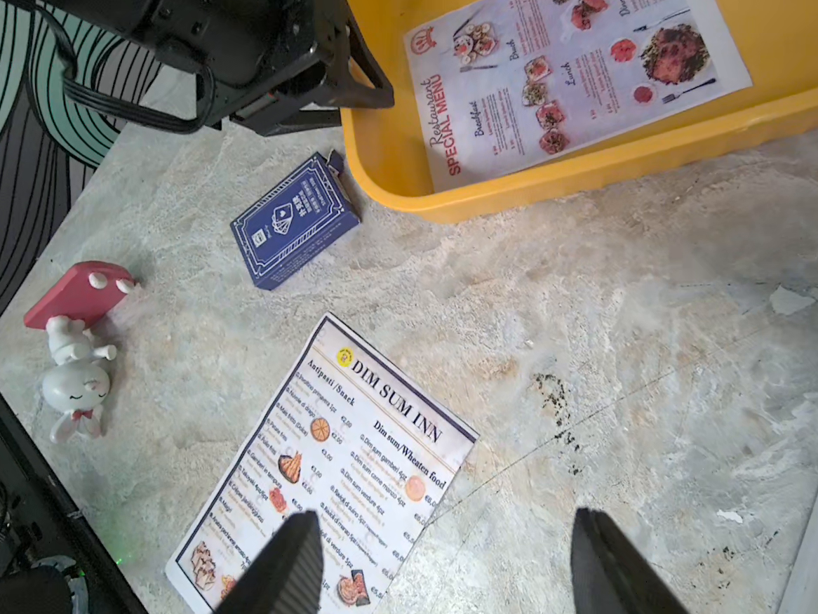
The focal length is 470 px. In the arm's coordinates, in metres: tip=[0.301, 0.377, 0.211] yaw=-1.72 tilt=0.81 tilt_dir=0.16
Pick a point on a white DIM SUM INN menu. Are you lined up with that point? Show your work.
White DIM SUM INN menu: at (333, 473)
Spot straight below the gripper: (540, 466)
Offset right in the image ≈ -0.136 m
Offset up in the image ≈ -0.008 m
Image right, in the arm's axes = (cos(yaw), sin(yaw)) = (cos(-1.72), sin(-1.72)) = (-0.149, -0.989)
Image up, in the arm's axes = (-sin(yaw), cos(yaw)) = (0.989, -0.149)
Move = offset right · image right + offset up · image up = -0.136 · (-0.149, -0.989) + (-0.008) · (0.989, -0.149) = (0.012, 0.136) m
New position = tip + move = (0.301, 0.377) + (0.012, 0.136) = (0.313, 0.513) m
Length of the move = √(0.012² + 0.136²) = 0.137 m
Lined up (within 0.02 m)? 0.137 ≥ 0.02, so no
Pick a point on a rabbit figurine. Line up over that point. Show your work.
Rabbit figurine: at (75, 385)
Spot straight below the gripper: (540, 466)
Offset right in the image ≈ -0.353 m
Offset up in the image ≈ 0.046 m
Image right, in the arm's axes = (cos(yaw), sin(yaw)) = (cos(-1.72), sin(-1.72)) = (-0.149, -0.989)
Image up, in the arm's axes = (-sin(yaw), cos(yaw)) = (0.989, -0.149)
Move = offset right · image right + offset up · image up = -0.353 · (-0.149, -0.989) + 0.046 · (0.989, -0.149) = (0.098, 0.342) m
New position = tip + move = (0.301, 0.377) + (0.098, 0.342) = (0.399, 0.719) m
Length of the move = √(0.098² + 0.342²) = 0.356 m
Already lined up (within 0.02 m)? 0.356 ≥ 0.02, so no
